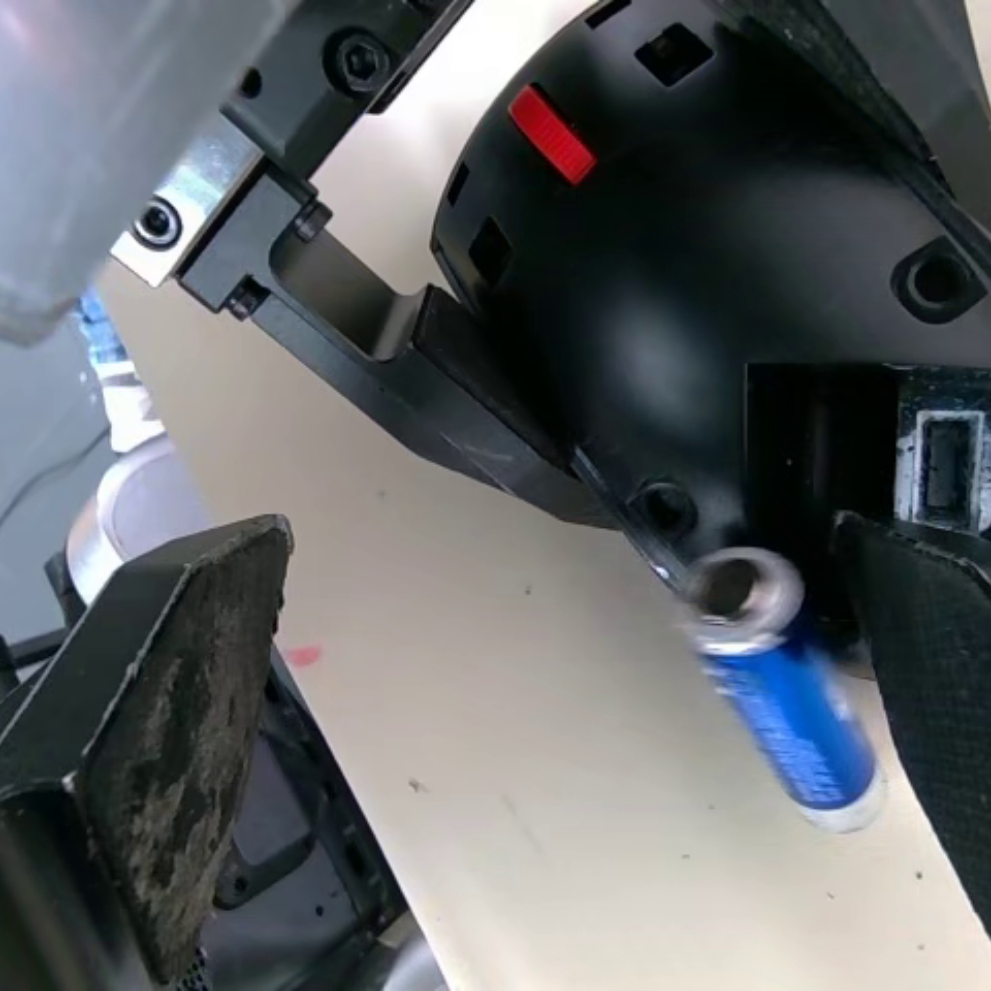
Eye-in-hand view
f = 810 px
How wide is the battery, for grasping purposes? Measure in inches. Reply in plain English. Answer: Approximately 0.5 inches.
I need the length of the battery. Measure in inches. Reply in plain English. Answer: It measures roughly 1.5 inches.
